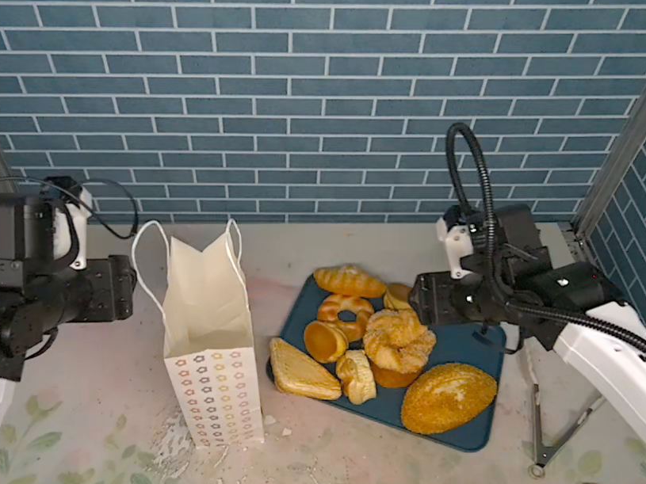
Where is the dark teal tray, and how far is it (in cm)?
(485, 352), 103.3 cm
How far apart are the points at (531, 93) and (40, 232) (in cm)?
89.8
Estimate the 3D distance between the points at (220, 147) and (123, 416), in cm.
53.3
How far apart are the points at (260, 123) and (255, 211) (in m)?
0.236
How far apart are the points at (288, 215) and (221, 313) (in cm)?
37.6
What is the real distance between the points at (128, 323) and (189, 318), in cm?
36.1
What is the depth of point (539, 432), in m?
0.932
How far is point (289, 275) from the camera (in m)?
1.174
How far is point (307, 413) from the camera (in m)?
0.968
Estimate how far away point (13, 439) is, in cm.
94.0
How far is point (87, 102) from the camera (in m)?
1.068
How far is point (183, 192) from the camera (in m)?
1.239
